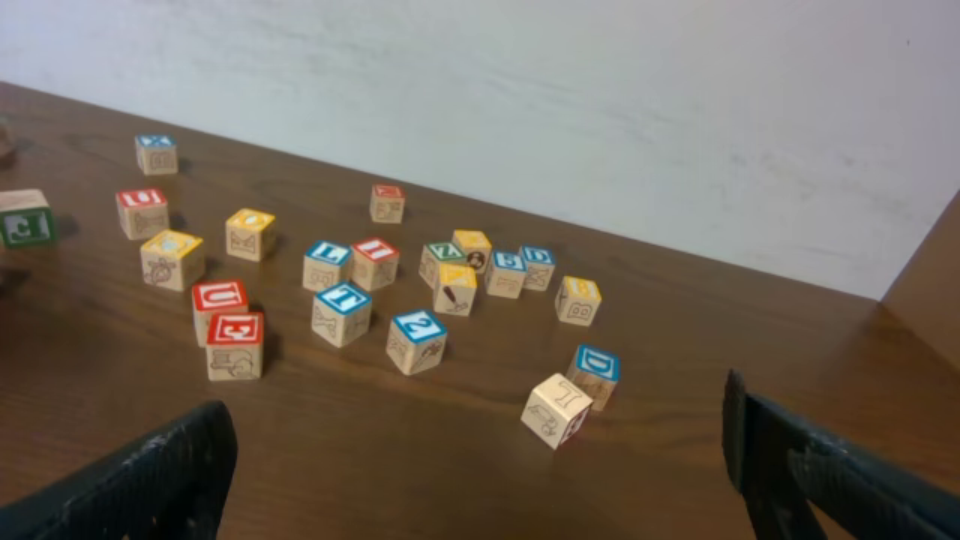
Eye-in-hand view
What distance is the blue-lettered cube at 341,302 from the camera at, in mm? 338
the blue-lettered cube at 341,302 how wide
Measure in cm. 3.9
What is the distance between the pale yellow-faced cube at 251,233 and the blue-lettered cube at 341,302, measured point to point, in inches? 4.5
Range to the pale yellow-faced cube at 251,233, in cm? 39.2
